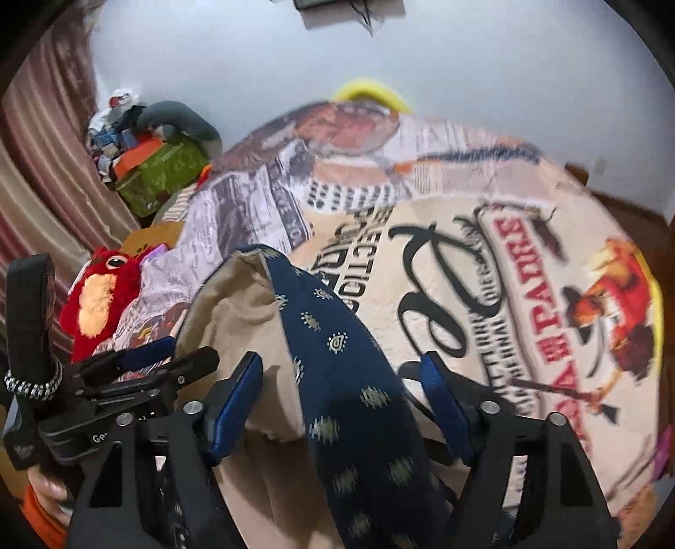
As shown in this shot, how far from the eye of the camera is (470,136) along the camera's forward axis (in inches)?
13.02

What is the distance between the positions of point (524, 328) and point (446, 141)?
1.030ft

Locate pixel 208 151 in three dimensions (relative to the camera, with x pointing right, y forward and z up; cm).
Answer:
(-81.9, 130.9, 82.9)

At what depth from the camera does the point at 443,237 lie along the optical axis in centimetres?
22.2

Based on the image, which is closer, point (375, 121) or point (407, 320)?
point (407, 320)

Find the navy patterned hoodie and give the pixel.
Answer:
(337, 359)

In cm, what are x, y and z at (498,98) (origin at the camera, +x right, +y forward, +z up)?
(68.6, 74.8, 81.3)

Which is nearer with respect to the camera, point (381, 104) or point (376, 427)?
point (376, 427)

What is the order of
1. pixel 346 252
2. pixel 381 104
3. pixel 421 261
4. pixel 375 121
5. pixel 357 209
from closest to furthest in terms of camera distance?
pixel 421 261
pixel 346 252
pixel 357 209
pixel 375 121
pixel 381 104

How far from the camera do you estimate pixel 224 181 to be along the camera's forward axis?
0.407 meters

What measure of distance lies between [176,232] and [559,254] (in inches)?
31.35

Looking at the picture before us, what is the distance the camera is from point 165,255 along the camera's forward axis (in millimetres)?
386

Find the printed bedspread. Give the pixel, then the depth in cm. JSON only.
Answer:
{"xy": [485, 295], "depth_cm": 18.5}

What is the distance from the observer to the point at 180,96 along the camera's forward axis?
967mm

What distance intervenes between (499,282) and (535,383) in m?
0.090

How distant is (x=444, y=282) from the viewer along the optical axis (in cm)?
19.6

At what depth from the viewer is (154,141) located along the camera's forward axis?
3.118 feet

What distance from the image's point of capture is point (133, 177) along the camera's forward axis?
0.957m

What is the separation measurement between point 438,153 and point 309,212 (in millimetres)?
214
